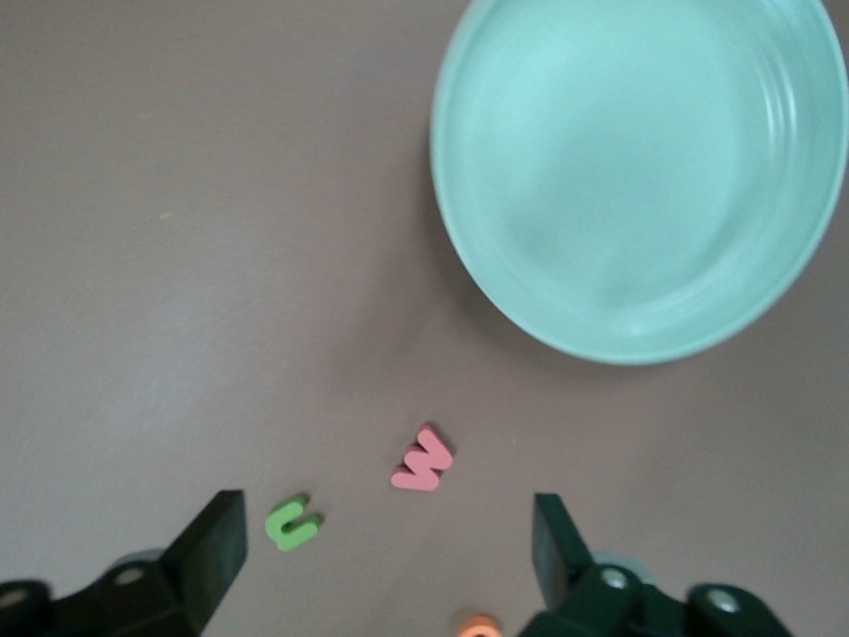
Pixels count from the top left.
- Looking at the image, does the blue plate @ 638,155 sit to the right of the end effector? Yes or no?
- Yes
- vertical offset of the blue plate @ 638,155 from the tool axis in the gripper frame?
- Up 13.0 centimetres
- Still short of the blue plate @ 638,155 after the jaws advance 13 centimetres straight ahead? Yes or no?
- No
